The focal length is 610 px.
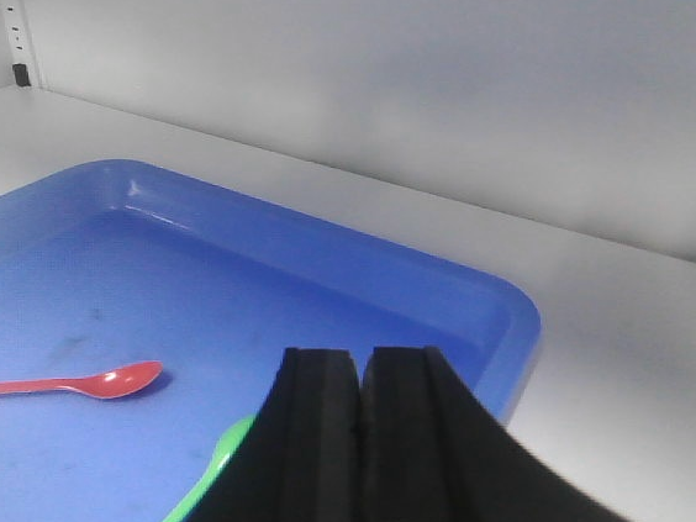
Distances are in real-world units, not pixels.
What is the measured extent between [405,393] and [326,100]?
419 millimetres

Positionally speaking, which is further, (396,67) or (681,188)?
(396,67)

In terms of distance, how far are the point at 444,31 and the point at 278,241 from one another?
0.628 ft

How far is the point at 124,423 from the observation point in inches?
10.76

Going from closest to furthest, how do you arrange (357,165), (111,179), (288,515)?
(288,515), (111,179), (357,165)

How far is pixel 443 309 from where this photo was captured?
0.33 m

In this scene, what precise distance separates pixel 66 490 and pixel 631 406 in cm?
25.1

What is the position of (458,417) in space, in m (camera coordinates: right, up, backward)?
(0.017, -0.024, -0.095)

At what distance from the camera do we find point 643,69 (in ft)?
1.22

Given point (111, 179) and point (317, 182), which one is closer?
point (111, 179)

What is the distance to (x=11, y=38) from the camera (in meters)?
0.64

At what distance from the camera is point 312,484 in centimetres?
8.4

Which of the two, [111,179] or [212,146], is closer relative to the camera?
[111,179]

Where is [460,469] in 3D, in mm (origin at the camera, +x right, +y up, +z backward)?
(15, -27, -82)

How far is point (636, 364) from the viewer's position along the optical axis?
32.0 centimetres

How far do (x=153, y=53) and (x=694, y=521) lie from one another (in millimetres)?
539

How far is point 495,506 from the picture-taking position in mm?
73

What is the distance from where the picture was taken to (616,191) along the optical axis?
0.41 meters

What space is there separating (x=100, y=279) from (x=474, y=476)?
0.33 m

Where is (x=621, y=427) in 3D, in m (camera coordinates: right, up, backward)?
(0.126, -0.077, -0.285)

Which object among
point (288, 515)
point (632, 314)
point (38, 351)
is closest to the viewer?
point (288, 515)

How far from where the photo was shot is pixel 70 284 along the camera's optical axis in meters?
0.36

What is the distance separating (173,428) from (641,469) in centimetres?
20.2
